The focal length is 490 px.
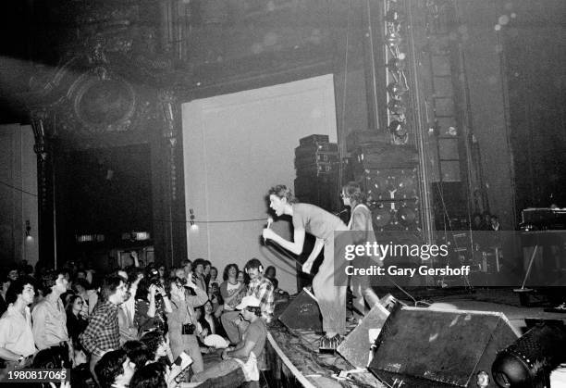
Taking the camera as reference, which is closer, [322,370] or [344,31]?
[322,370]

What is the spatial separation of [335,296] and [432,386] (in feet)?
5.22

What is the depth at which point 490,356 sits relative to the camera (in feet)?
7.10

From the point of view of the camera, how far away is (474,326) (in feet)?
7.47

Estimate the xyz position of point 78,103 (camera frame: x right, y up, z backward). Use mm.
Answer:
(-4818, 2132, -11453)

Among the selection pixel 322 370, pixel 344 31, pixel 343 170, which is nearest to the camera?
pixel 322 370

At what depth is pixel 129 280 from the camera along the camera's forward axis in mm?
5215

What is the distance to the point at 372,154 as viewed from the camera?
6.32m

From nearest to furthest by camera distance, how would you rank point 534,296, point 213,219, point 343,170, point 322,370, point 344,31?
point 322,370, point 534,296, point 343,170, point 344,31, point 213,219

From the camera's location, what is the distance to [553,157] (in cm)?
834

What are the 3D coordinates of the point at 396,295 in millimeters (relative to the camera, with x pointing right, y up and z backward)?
(1367, -1227, -5875)

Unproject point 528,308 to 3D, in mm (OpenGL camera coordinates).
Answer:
(2397, -1120, -4754)

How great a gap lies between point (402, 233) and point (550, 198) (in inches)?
137

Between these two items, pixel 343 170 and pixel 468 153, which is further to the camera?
pixel 468 153

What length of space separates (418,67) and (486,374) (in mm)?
5732

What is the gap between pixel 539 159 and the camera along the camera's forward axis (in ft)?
27.6

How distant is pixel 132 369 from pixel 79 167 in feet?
32.7

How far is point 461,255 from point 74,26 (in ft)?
32.5

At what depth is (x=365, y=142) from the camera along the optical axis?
21.1 ft

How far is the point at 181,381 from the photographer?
4.00m

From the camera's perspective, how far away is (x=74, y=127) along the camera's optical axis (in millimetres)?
11500

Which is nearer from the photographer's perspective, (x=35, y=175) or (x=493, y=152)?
(x=493, y=152)

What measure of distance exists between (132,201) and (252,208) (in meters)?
3.13
